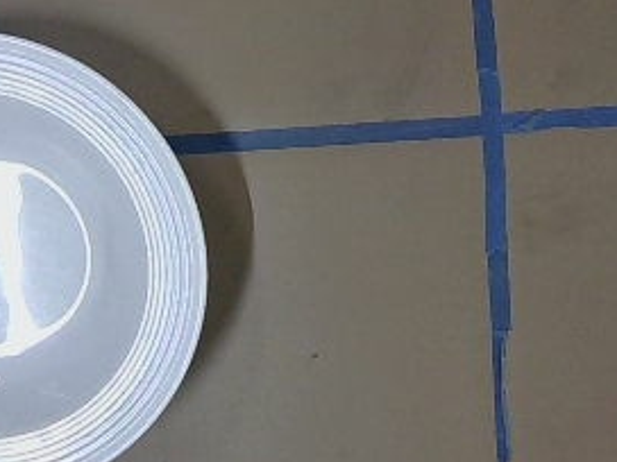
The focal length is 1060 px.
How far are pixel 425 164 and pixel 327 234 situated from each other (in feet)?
0.195

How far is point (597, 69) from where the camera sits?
0.490m

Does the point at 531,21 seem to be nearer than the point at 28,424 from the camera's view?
Yes

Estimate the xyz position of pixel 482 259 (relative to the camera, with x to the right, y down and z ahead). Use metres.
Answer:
(0.085, 0.014, 0.517)

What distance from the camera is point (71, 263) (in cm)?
53.3

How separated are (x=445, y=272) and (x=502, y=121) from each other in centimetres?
8.0

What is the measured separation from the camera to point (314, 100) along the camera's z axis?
50.9cm

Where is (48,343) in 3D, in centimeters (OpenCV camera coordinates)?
(-12.7, 5.4, 54.2)

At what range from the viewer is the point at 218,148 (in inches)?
20.46

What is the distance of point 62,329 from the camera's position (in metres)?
0.540

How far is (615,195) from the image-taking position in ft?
1.650

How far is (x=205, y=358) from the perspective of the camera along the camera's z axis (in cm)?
54.4

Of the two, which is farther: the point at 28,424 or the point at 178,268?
the point at 28,424

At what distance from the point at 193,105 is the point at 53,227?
0.299 ft

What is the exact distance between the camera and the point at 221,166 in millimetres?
521

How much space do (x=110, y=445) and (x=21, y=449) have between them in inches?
1.72

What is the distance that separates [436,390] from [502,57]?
0.169 m

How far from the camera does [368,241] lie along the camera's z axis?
521 millimetres

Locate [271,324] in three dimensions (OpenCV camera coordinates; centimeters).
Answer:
(-1.8, 4.6, 53.6)

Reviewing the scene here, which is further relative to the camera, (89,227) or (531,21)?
(89,227)

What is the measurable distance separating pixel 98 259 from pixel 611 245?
0.250 m
